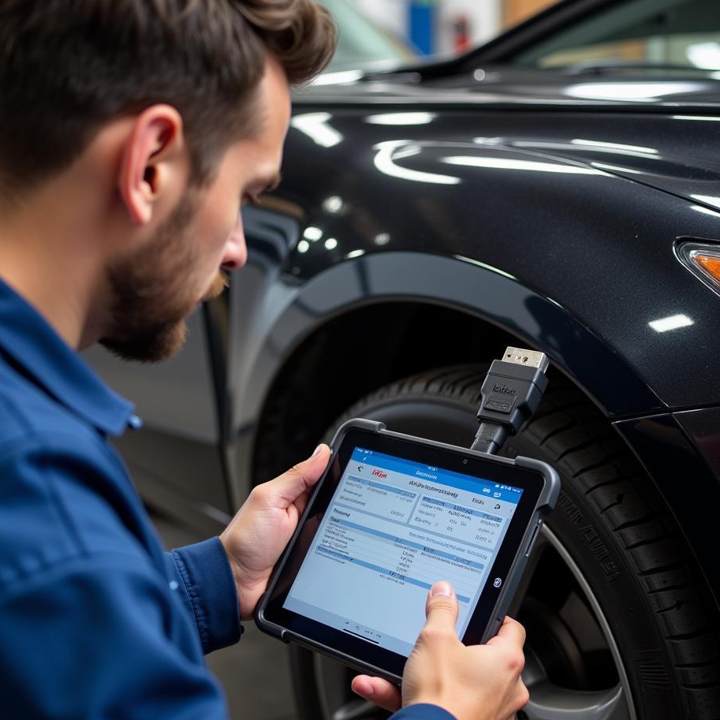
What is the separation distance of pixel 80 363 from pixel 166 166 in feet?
0.46

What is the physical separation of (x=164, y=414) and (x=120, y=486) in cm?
92

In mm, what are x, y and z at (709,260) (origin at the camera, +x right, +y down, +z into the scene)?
(294, -83, 834)

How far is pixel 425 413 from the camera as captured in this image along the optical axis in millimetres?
1028

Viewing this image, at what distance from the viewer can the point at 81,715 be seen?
1.57ft

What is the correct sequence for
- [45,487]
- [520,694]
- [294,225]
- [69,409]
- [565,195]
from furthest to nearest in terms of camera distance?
[294,225]
[565,195]
[520,694]
[69,409]
[45,487]

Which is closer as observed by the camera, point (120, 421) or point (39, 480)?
point (39, 480)

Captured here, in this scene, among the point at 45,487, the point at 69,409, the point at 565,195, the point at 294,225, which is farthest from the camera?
the point at 294,225

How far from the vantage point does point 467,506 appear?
850mm

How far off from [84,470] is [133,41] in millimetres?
278

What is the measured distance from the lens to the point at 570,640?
0.98 metres

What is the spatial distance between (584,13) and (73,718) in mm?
1574

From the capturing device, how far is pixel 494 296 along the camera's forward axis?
0.95 meters

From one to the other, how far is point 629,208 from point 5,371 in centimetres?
57

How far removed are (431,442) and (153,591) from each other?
40cm

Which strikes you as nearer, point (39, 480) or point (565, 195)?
point (39, 480)

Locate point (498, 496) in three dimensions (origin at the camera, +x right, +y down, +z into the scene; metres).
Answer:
(0.12, 0.11, 0.83)

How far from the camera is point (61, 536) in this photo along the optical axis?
50 centimetres

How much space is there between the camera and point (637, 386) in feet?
2.76

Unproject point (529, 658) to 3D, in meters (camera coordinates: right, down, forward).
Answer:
(0.17, 0.30, 1.00)

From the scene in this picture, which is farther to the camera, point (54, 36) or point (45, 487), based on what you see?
point (54, 36)

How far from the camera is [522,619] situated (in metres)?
1.02

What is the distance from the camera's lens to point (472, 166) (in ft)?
3.41
